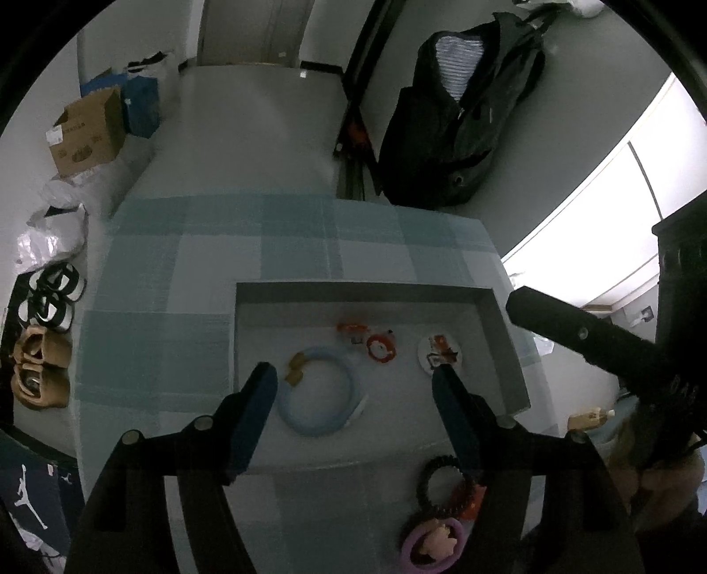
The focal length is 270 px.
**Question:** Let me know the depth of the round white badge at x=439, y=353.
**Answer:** 8.4 in

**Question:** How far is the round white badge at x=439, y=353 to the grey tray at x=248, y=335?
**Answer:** 5.8 in

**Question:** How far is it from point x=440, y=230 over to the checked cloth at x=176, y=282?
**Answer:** 10.9 in

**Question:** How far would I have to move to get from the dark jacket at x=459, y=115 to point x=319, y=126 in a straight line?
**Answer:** 39.0 in

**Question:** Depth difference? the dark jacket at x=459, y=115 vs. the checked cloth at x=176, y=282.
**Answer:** 6.4 in

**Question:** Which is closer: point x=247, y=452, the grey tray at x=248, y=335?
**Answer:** point x=247, y=452

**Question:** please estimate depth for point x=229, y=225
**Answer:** 8.6 in

